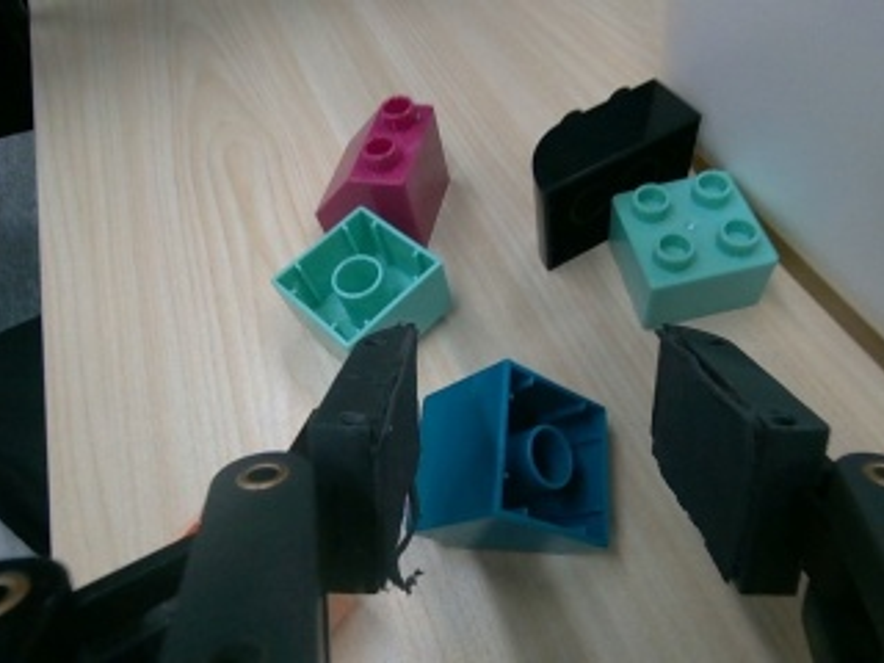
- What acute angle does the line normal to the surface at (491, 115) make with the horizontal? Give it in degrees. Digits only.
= 90
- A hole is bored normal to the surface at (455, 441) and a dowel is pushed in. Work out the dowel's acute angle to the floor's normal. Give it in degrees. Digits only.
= 44
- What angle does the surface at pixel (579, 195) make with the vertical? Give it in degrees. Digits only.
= 2
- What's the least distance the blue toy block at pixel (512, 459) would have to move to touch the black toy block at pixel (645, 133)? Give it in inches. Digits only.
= 2
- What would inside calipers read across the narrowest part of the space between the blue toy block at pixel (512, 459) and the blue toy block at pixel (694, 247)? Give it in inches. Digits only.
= 1
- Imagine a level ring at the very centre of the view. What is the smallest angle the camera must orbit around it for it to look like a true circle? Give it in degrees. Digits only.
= 33
